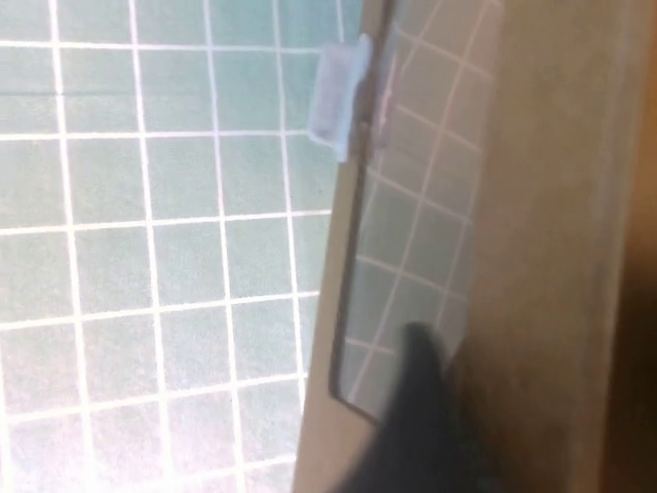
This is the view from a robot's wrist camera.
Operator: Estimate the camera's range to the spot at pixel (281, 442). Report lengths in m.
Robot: About 0.357 meters.
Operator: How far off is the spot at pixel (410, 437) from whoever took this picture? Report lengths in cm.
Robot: About 7.6 centimeters.
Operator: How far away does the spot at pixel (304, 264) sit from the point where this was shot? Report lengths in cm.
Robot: About 36.3 centimeters.
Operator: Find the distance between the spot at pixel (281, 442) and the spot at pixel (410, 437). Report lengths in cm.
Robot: About 29.5 centimeters.
